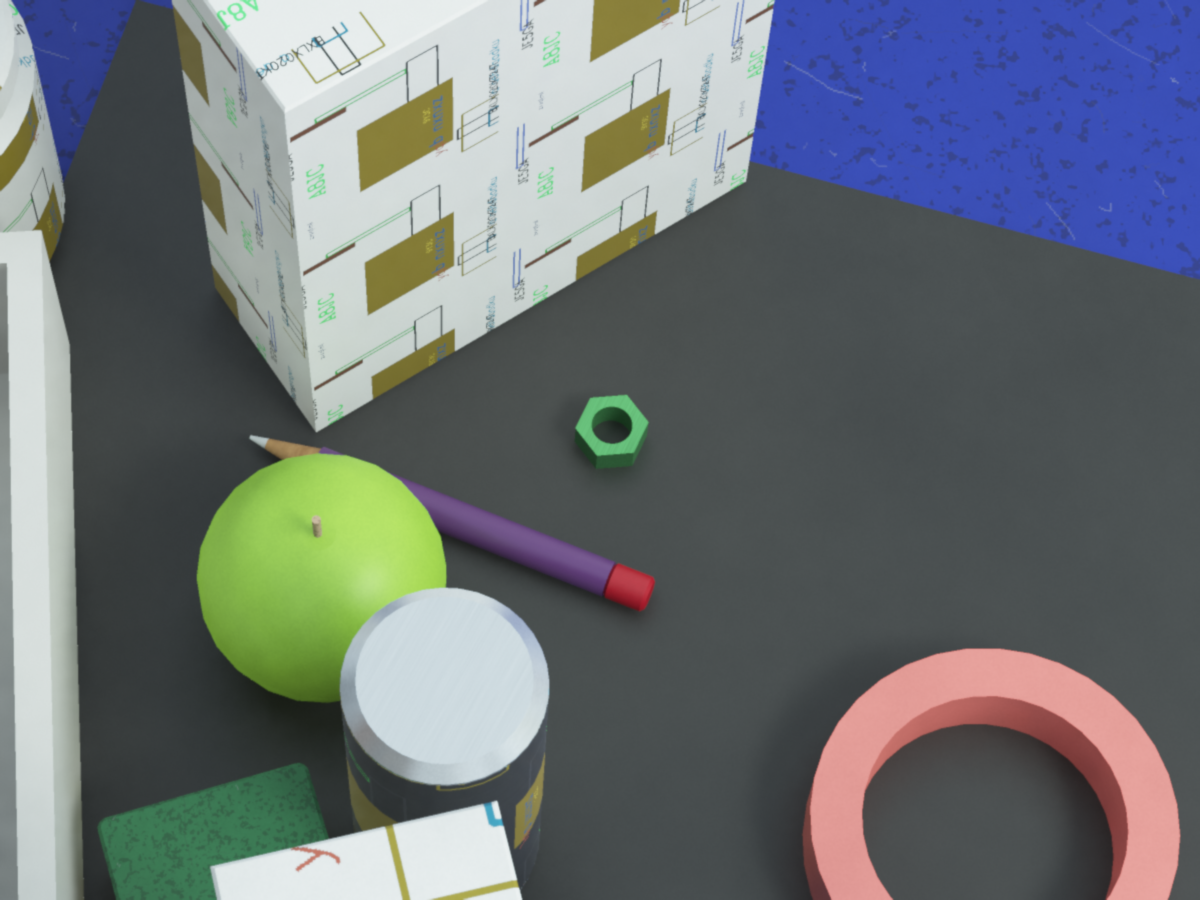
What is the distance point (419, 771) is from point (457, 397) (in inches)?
8.32

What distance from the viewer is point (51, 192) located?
1013 mm

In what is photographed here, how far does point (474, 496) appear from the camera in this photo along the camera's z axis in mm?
1012

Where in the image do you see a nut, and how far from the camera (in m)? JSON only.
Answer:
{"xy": [611, 412], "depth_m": 1.018}

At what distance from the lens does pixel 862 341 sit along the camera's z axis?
103.8cm

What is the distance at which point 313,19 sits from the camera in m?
0.852

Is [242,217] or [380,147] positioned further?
[242,217]

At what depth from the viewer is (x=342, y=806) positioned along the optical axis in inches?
38.20

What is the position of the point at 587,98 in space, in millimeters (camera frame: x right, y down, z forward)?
(-4, -99, 940)

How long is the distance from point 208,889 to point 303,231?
182 mm

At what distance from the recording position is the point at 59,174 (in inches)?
40.45

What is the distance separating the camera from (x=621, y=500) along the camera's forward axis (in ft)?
3.323

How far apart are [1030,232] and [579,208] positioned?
0.154m

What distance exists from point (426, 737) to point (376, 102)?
0.165 metres

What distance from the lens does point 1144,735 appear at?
963 mm

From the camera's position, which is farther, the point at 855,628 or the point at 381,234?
the point at 855,628

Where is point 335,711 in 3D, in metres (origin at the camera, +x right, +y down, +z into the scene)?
(-0.078, 0.077, 0.982)

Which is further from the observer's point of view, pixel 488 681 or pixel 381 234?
pixel 381 234
